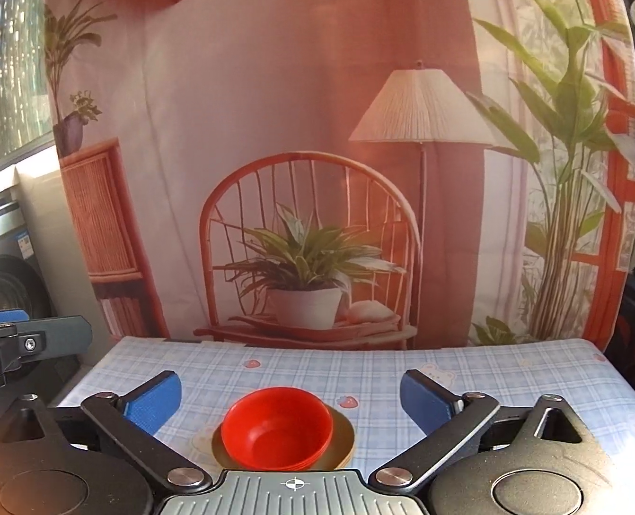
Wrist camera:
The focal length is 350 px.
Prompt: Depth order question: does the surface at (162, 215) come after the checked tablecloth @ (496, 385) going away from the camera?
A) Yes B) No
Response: A

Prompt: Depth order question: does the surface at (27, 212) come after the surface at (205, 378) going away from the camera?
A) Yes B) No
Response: A

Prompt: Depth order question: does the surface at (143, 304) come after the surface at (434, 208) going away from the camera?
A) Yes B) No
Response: A

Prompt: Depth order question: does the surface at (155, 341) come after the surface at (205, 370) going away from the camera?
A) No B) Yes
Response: B

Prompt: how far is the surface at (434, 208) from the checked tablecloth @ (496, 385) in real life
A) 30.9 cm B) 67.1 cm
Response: A

